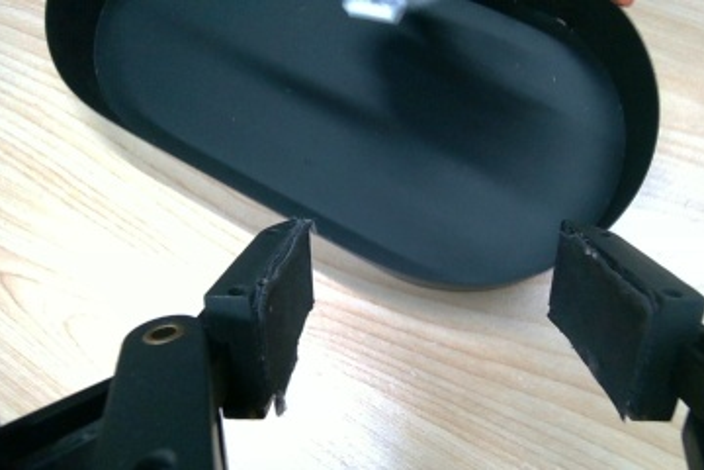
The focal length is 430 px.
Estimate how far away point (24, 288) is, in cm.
21.0
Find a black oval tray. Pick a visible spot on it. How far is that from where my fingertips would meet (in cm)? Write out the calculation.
Where the fingertips would meet: at (431, 259), depth ~ 11.2 cm
Black oval tray: at (442, 132), depth ~ 20.2 cm
Ahead = object depth - fingertip depth = 20.2 - 11.2 = 9.0 cm
Right of the fingertips ~ 1.2 cm
Down from the fingertips ~ -5.5 cm
Straight-line distance = sqrt(ahead**2 + right**2 + down**2) = sqrt(9.0**2 + 1.2**2 + (-5.5)**2) = 10.6 cm
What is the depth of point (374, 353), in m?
0.186
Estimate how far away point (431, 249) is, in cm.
19.1
